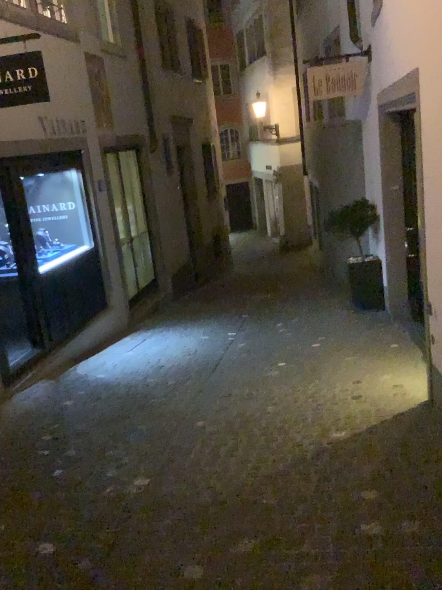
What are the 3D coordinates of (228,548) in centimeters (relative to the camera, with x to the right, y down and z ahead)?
(3, 114, 286)

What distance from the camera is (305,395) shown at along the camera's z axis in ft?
15.6

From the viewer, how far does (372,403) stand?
4.34m

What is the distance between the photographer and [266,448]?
3951 mm

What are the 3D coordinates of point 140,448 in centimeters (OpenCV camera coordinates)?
(-54, 102, 420)

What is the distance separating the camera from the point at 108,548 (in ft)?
9.77

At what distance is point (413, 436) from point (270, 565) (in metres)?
1.48

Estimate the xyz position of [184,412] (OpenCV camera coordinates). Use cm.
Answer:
(-28, 90, 482)

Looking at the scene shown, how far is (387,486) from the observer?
127 inches

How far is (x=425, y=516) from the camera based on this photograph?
2922 millimetres

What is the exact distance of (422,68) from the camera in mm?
3412

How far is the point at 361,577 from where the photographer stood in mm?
2522

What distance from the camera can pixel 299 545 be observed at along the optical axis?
280 centimetres

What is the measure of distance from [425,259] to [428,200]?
0.46 m
